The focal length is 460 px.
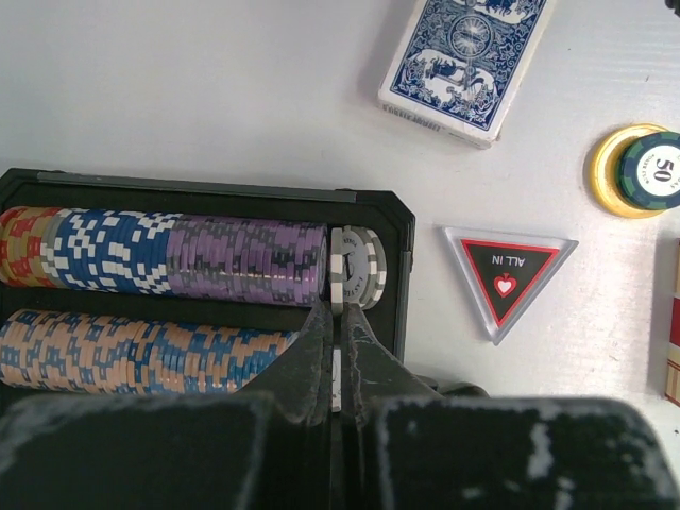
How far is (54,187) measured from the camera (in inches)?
8.82

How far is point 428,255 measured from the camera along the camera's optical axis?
0.259 m

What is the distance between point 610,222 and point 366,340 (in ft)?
0.677

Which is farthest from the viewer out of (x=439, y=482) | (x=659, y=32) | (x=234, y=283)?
(x=659, y=32)

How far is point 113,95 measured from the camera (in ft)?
0.880

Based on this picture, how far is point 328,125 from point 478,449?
0.244m

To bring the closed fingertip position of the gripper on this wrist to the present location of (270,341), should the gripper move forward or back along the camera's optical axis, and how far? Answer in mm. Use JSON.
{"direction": "forward", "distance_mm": 61}

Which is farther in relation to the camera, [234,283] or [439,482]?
[234,283]

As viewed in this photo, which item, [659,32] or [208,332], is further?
[659,32]

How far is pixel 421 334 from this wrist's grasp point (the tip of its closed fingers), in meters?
0.127

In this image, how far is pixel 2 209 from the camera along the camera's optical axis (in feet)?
0.736

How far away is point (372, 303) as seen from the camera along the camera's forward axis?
209 mm

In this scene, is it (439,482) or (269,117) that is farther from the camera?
(269,117)

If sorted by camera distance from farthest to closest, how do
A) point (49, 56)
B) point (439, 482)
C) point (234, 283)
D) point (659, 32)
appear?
1. point (49, 56)
2. point (659, 32)
3. point (234, 283)
4. point (439, 482)

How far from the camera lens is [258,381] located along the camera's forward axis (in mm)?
83

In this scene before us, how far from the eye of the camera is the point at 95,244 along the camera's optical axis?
205 millimetres

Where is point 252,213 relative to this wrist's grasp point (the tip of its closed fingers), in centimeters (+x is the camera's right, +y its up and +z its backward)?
(-4.1, 3.8, -6.6)

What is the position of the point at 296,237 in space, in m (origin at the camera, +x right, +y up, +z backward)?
(-0.019, 0.008, -0.202)

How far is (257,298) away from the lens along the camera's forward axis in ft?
0.684

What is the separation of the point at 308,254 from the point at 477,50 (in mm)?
137

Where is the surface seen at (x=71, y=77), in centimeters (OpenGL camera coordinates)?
(-15.9, 10.5, -27.0)

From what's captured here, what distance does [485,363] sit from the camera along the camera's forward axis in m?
0.262

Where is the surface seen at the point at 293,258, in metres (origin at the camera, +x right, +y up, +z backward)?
(-0.020, -0.002, -0.199)

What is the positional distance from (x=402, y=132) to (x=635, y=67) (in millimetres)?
128

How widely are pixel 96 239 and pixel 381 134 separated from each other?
155mm

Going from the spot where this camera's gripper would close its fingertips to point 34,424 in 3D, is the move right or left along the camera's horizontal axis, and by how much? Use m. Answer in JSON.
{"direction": "left", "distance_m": 0.022}

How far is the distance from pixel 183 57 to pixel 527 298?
9.34 inches
